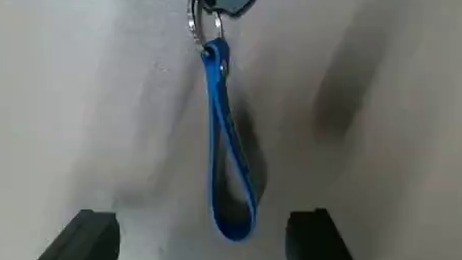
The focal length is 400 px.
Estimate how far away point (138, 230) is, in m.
0.204
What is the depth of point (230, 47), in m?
0.189
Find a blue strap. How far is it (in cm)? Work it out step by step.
Location: (234, 218)
Opposite edges: (210, 41), (239, 240)
Size in pixels = sqrt((239 - 210)^2 + (240 - 41)^2) = 201 px
Real size: about 9.8 cm
Depth = focal length * real size / size in pixels = 400 * 9.8 / 201 = 19.5 cm
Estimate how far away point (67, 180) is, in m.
0.198
